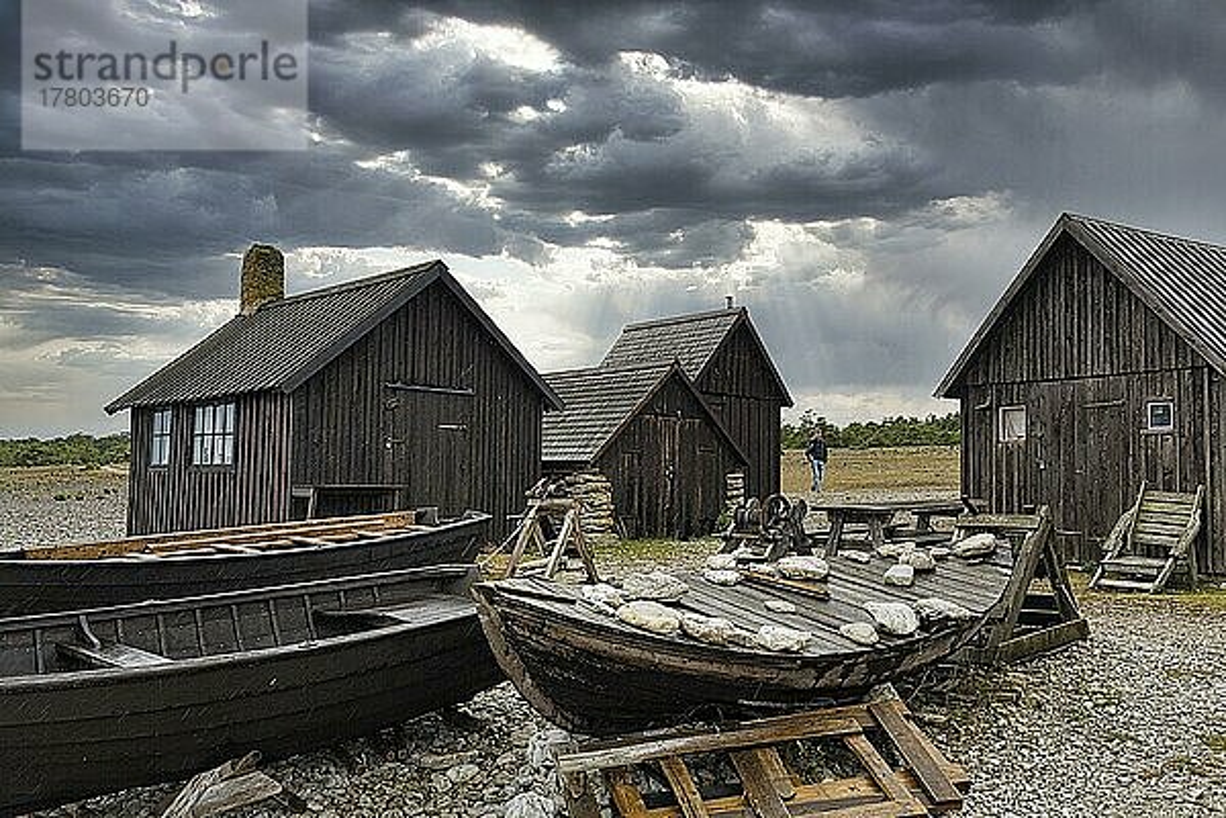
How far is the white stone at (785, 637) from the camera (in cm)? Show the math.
Edge pixels: (755, 635), (809, 643)
True span ≈ 35.6 cm
Span in pixels = √((809 - 755)² + (643 - 635)²) = 55 px
Focal length ≈ 1120 px
Depth = focal length · true span / span in pixels = 1120 · 35.6 / 55 = 724.9 cm
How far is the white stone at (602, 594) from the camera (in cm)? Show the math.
Edge pixels: (580, 586), (624, 604)
True span ≈ 31.2 cm
Span in pixels = √((624 - 580)² + (604 - 586)²) = 48 px
Depth = focal length · true span / span in pixels = 1120 · 31.2 / 48 = 728.0 cm
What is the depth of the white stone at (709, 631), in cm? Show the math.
Edge pixels: (680, 624), (747, 634)
True span ≈ 42.2 cm
Span in pixels = √((747 - 680)² + (634 - 624)²) = 68 px
Depth = focal length · true span / span in pixels = 1120 · 42.2 / 68 = 695.1 cm
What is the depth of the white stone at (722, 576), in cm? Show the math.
Edge pixels: (703, 577), (741, 578)
True span ≈ 31.4 cm
Span in pixels = √((741 - 703)² + (578 - 577)²) = 38 px
Depth = focal length · true span / span in pixels = 1120 · 31.4 / 38 = 925.5 cm
